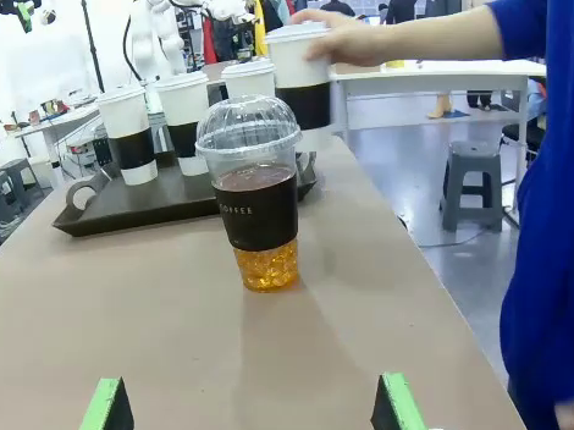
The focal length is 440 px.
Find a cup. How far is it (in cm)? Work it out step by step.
Location: (123, 108)
Endpoints: (108, 139), (151, 132)
Span in the image = sqrt((151 - 108)^2 + (139 - 132)^2) = 44 px
Actual span ≈ 7.4 cm
Depth = focal length * actual span / span in the image = 440 * 7.4 / 44 = 74.0 cm
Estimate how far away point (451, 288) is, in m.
1.765
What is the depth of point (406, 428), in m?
0.104
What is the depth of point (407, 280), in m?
0.406
